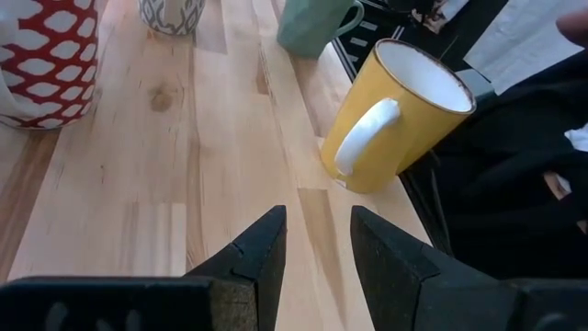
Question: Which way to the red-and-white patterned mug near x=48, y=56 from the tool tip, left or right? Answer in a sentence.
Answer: The red-and-white patterned mug near x=48, y=56 lies to the gripper's left.

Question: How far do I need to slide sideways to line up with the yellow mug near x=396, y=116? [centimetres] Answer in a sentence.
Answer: In the left-right direction, the yellow mug near x=396, y=116 is displaced from the claw by 6.1 cm right.

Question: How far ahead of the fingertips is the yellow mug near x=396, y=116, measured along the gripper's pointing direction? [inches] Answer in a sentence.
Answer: Counting only the direction the gripper points, the yellow mug near x=396, y=116 is ahead of the jaw tips by 4.6 in.

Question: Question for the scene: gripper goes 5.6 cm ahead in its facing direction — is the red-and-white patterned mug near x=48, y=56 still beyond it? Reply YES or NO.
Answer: YES.

